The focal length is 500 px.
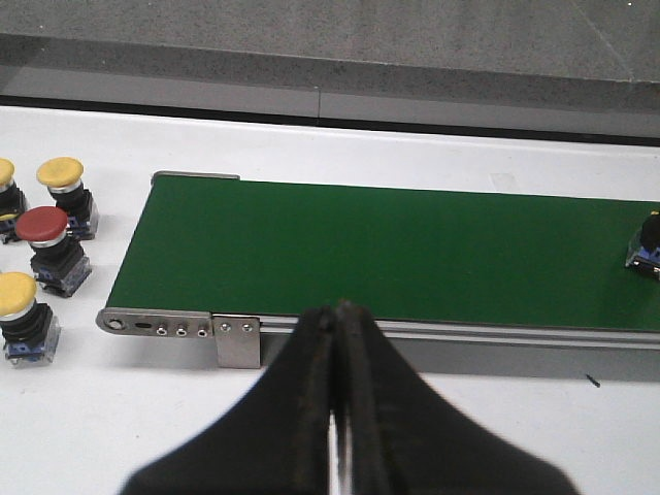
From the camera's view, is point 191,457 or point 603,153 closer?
point 191,457

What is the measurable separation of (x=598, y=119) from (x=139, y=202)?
56.3cm

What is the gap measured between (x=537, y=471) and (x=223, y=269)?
1.145 ft

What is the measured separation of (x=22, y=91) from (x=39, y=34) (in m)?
0.092

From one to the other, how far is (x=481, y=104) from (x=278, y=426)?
621 millimetres

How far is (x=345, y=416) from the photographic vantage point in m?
0.097

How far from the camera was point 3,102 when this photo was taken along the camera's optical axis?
64.2 centimetres

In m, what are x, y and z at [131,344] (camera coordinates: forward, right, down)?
(0.417, -0.163, 0.099)

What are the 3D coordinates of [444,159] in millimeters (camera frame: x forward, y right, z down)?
(627, 141, -81)

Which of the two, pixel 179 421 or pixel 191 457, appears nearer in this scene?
pixel 191 457

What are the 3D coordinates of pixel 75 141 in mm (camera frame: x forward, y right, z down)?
(597, -299, -97)

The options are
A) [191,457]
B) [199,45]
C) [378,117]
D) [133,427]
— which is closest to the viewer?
[191,457]

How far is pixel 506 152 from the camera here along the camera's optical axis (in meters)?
0.647

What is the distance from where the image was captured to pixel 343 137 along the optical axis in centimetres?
64.4

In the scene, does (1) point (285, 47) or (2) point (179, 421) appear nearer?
(2) point (179, 421)

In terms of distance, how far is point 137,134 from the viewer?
0.615m

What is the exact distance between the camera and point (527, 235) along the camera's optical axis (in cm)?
44.2

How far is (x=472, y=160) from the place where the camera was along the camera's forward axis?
63.0cm

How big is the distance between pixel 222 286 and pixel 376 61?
348 millimetres

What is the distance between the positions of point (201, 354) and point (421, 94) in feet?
1.316

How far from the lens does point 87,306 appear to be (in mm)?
440

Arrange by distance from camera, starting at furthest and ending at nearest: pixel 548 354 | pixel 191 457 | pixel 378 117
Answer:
pixel 378 117, pixel 548 354, pixel 191 457

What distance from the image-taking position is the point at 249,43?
60.0 centimetres
